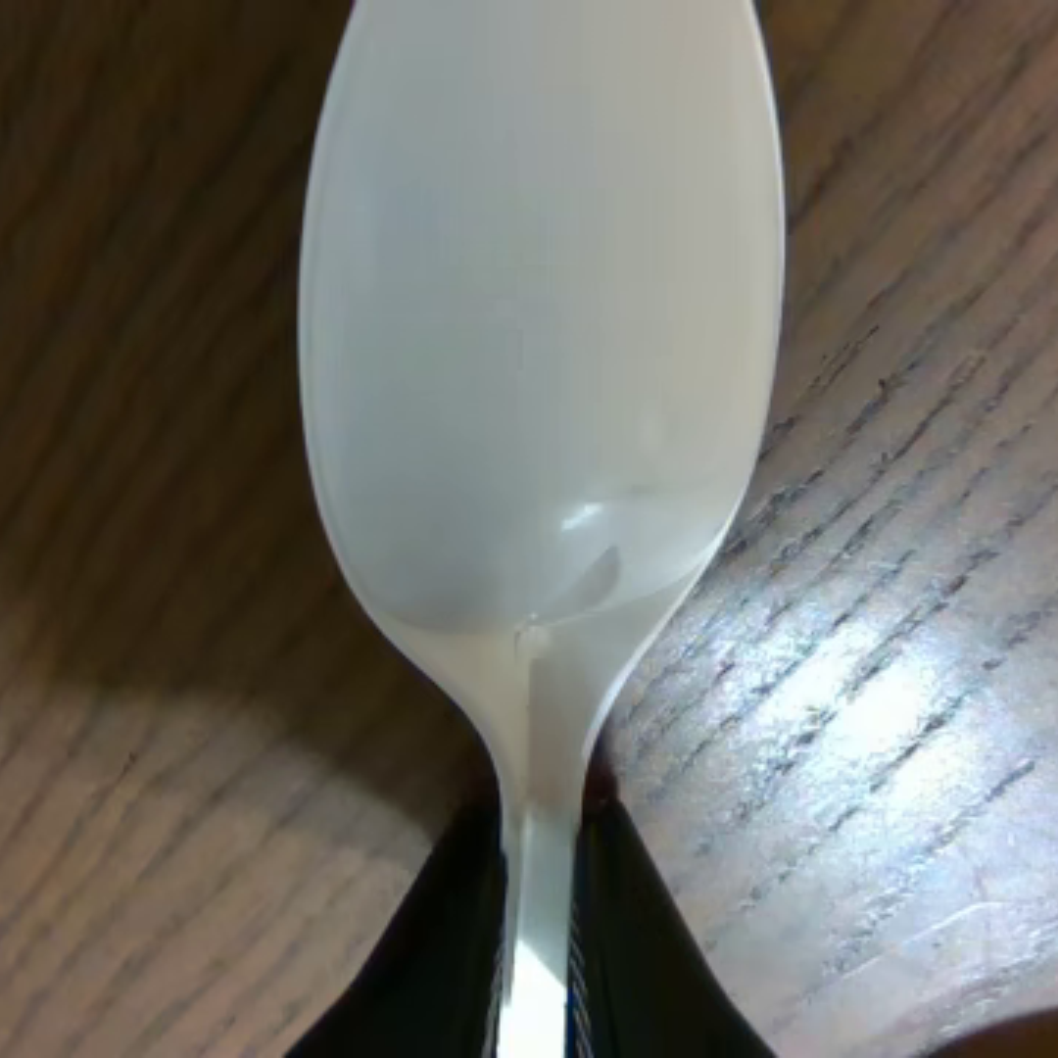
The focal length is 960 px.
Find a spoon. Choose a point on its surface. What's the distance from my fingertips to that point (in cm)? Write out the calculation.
Where the fingertips would meet: pixel (527, 875), depth ≈ 9.5 cm
Spoon: pixel (548, 218), depth ≈ 6.8 cm
Forward = object depth − fingertip depth = 6.8 − 9.5 = -2.7 cm
Right of the fingertips ≈ 0.2 cm
Down from the fingertips ≈ -5.7 cm
Distance = √(forward² + right² + down²) = √((-2.7)² + 0.2² + (-5.7)²) = 6.3 cm
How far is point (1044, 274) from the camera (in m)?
0.070
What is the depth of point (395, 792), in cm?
9.2
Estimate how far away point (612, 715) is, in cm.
8.7
